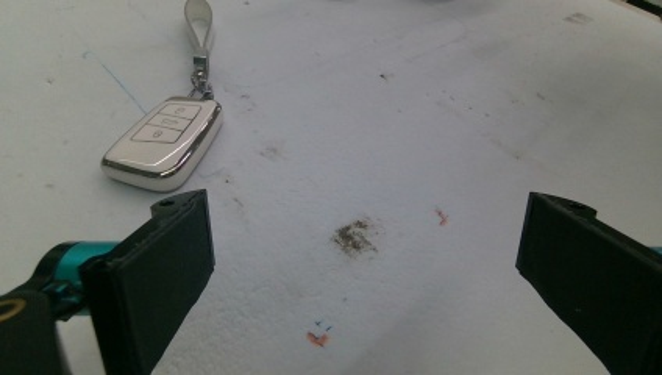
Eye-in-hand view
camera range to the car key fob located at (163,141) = 177 millimeters
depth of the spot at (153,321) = 66 millimeters
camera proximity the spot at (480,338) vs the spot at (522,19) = the spot at (480,338)
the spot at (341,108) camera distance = 244 millimeters
